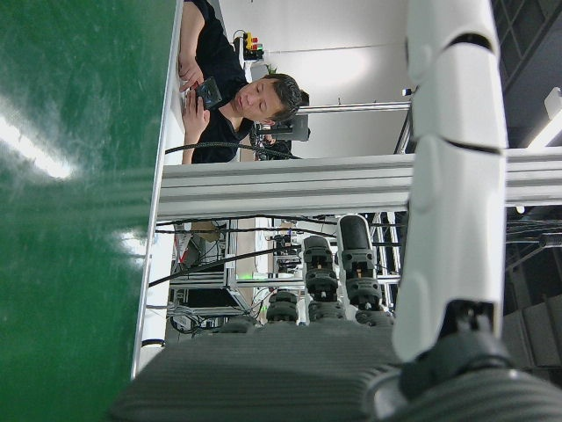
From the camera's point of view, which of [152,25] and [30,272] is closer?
[30,272]

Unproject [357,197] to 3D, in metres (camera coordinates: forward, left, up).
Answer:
(0.432, -0.080, 0.018)

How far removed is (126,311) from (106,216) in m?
0.063

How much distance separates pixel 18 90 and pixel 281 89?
1.298m

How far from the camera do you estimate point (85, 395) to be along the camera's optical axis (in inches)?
7.99

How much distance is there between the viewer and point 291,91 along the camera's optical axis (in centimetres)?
141.6

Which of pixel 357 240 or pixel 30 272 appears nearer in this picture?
pixel 30 272

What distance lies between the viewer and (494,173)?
0.069 metres

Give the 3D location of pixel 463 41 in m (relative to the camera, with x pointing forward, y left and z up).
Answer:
(0.076, -0.034, 0.032)

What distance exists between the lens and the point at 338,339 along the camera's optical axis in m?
0.088

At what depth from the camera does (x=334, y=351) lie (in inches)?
3.32

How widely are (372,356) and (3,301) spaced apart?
0.139 metres

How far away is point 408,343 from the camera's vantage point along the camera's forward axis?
0.232 ft

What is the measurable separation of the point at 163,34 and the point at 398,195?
0.908 feet

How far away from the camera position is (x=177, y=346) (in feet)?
0.288

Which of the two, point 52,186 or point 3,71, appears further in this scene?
point 52,186

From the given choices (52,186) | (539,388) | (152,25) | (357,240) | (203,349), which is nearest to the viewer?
(539,388)

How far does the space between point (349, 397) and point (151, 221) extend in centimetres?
26.0

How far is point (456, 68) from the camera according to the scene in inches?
2.90

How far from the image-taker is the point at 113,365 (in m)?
0.236

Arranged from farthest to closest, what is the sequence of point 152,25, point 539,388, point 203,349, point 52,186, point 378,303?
point 152,25 → point 378,303 → point 52,186 → point 203,349 → point 539,388

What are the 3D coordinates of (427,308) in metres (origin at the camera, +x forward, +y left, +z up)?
(0.067, -0.024, -0.016)
